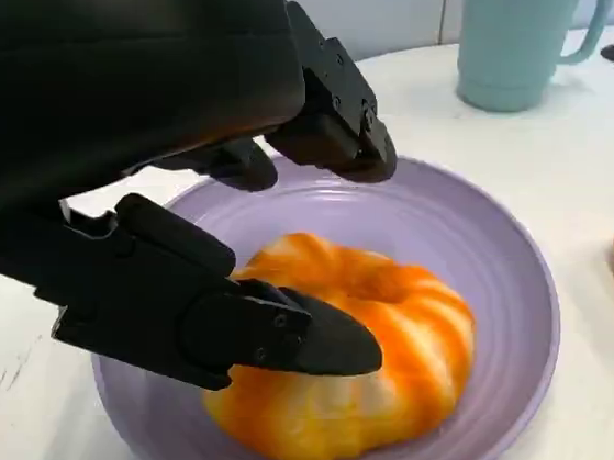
Compute the depth of the plate located at 509,277 in camera coordinates.
19.4 centimetres
How far from the camera would you say the spot at pixel 611,127 is?
29.4 centimetres
is the spot at pixel 408,55 behind the spot at pixel 613,340 depth-wise
yes
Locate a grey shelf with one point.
no grey shelf in view
How far is the bread located at 393,343 from where the picture was taken?
14.5 centimetres
